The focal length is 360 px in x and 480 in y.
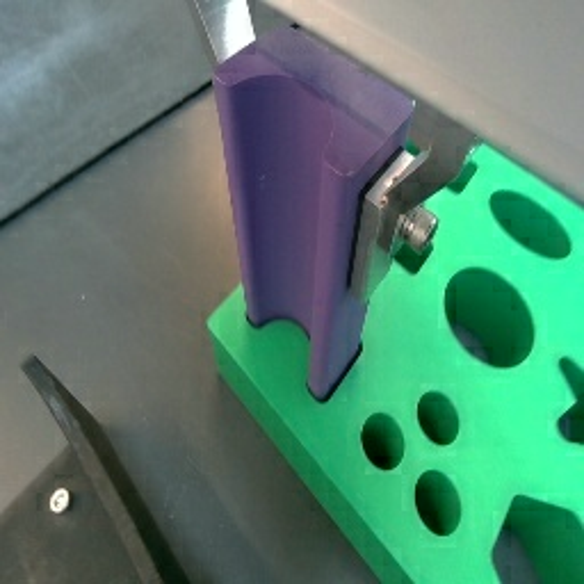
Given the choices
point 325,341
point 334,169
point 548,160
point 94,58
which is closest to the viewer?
point 548,160

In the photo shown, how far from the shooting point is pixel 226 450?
0.740 ft

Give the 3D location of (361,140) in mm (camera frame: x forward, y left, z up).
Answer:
(108, -23, 35)

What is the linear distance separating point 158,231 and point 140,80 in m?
0.134

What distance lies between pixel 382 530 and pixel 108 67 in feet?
1.197

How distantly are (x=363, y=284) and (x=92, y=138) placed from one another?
1.005ft

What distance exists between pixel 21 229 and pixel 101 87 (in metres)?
0.120

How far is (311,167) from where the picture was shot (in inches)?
5.32

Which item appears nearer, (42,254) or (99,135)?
(42,254)

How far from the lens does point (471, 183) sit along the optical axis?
25.9cm

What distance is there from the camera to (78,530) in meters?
0.200

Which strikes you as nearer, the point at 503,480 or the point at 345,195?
the point at 345,195

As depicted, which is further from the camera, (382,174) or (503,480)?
(503,480)

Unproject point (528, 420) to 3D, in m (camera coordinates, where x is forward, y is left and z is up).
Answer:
(0.185, -0.127, -0.051)

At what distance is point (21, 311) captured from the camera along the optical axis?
0.265 m

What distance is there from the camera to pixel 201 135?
353 mm

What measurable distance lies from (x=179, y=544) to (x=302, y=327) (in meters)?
0.117

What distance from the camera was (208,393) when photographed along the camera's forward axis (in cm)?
24.1

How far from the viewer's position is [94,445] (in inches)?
6.94

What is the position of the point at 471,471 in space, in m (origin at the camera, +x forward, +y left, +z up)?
(0.174, -0.092, -0.066)

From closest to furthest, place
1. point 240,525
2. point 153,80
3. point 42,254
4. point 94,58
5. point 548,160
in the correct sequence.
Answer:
1. point 548,160
2. point 240,525
3. point 42,254
4. point 94,58
5. point 153,80

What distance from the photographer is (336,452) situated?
17.7 cm

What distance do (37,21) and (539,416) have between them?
0.430 metres
